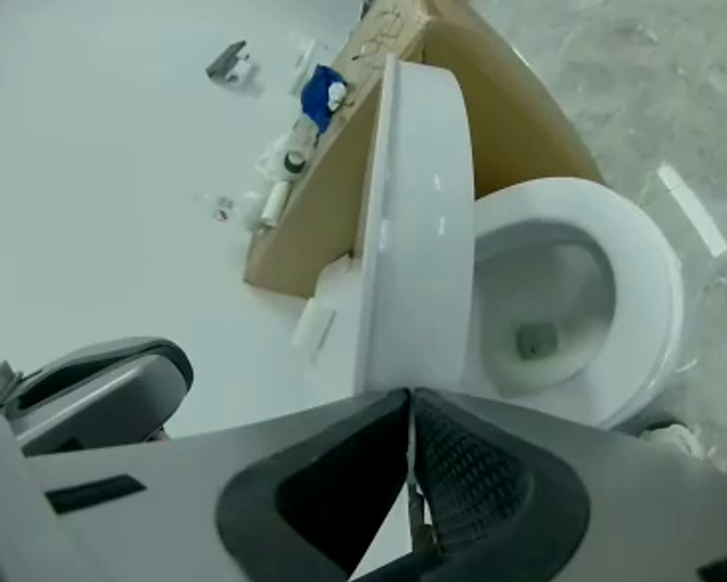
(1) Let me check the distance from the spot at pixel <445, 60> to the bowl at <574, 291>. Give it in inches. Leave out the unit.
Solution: 17.7
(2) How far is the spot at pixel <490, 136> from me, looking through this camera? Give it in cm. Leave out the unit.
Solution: 39.0
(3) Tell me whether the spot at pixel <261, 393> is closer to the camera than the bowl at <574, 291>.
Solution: No
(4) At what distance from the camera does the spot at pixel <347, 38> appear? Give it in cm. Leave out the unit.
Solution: 188.0
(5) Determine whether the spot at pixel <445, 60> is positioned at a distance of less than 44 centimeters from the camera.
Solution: Yes
